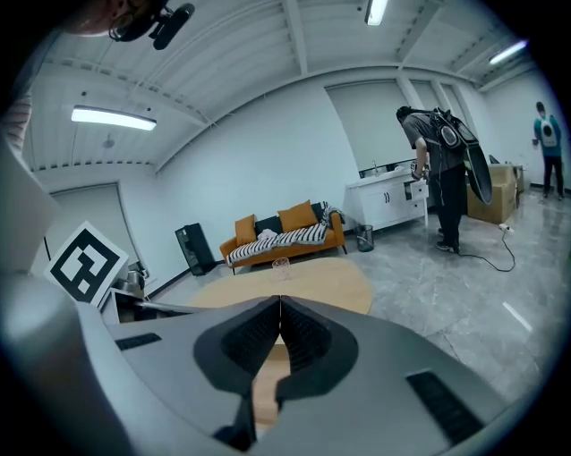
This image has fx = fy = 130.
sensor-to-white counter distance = 1.44m
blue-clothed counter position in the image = no blue-clothed counter in view
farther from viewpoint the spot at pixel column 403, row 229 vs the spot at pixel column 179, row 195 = the spot at pixel column 179, row 195
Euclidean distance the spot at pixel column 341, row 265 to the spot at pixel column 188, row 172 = 3.16m
